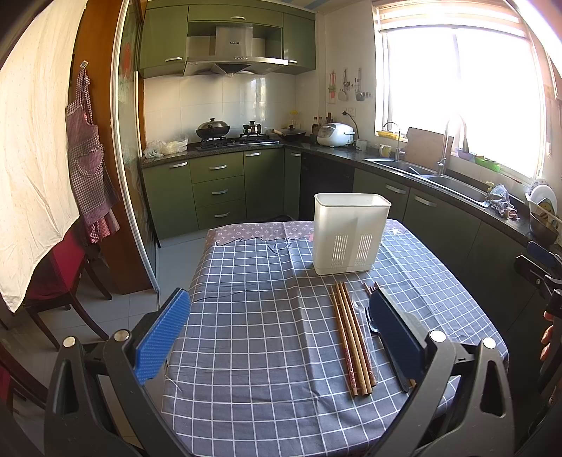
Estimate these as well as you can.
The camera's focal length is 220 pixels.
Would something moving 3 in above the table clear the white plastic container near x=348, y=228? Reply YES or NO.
NO
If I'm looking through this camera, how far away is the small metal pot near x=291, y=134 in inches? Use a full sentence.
Seen from the camera, the small metal pot near x=291, y=134 lies at a depth of 78.3 in.
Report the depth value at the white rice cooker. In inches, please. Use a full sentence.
The white rice cooker has a depth from the camera of 64.7 in.
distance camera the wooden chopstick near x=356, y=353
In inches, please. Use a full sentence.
The wooden chopstick near x=356, y=353 lies at roughly 10.6 in from the camera.
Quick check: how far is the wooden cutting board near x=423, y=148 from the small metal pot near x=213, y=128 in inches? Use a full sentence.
The vector from the wooden cutting board near x=423, y=148 to the small metal pot near x=213, y=128 has a length of 67.0 in.
